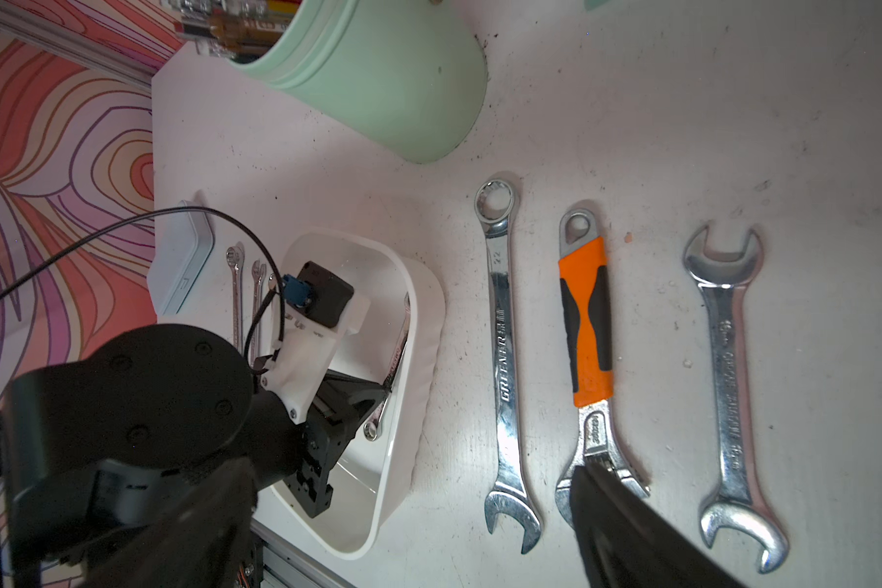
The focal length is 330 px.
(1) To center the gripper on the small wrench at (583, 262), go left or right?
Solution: Looks like right.
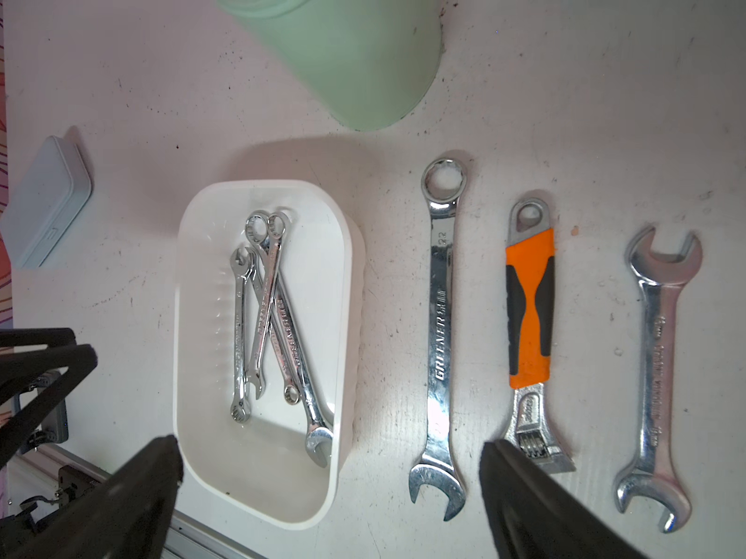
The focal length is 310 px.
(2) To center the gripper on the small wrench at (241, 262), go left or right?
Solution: Looks like left.
